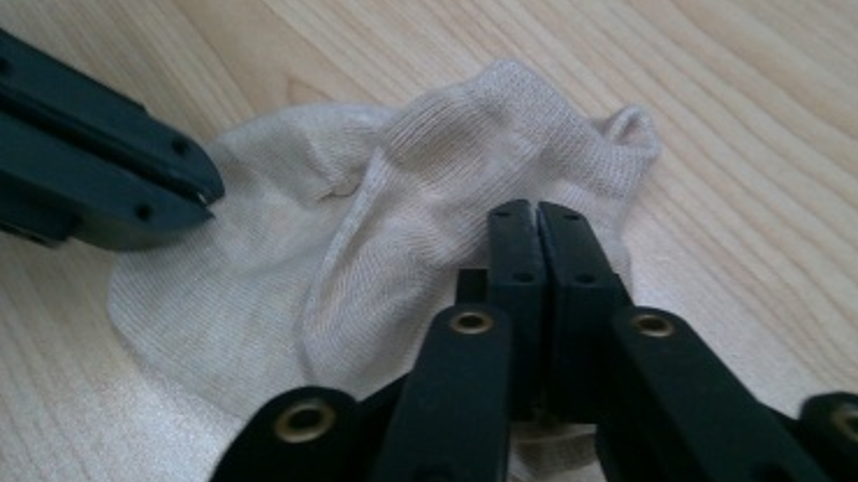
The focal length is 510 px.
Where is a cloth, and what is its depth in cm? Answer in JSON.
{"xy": [291, 300], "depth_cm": 8.9}
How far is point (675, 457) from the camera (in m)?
0.051
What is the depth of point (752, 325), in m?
0.115
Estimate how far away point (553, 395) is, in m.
0.077
